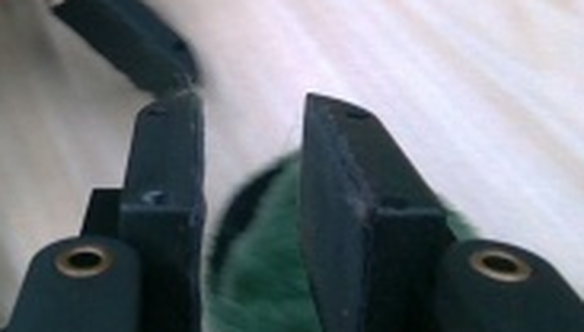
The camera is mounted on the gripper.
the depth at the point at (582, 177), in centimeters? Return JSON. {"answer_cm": 19}
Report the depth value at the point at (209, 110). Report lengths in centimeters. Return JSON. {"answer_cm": 20}
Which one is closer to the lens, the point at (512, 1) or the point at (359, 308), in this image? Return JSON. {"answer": "point at (359, 308)"}
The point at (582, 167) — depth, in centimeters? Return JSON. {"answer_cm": 19}
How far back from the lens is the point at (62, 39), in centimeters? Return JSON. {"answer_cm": 21}
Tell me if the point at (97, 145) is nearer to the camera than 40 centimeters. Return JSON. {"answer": true}
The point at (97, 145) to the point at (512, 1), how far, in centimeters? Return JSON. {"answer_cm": 13}
